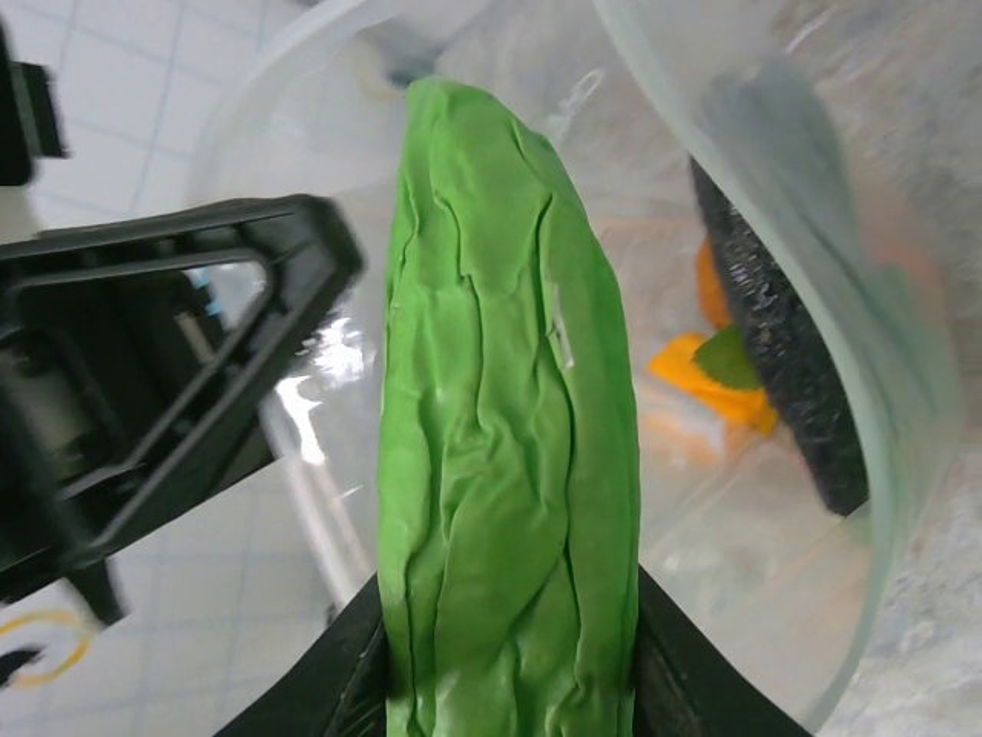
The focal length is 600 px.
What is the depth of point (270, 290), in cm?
10.8
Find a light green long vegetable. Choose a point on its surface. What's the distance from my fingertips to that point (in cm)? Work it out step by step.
Where the fingertips would meet: at (509, 588), depth ~ 9.5 cm
Light green long vegetable: at (510, 453), depth ~ 7.0 cm
Ahead = object depth - fingertip depth = 7.0 - 9.5 = -2.5 cm
Right of the fingertips ~ 0.0 cm
Down from the fingertips ~ -2.5 cm
Straight-line distance = sqrt(ahead**2 + right**2 + down**2) = sqrt((-2.5)**2 + 0.0**2 + (-2.5)**2) = 3.5 cm
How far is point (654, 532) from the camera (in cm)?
39.3
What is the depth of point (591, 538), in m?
0.074
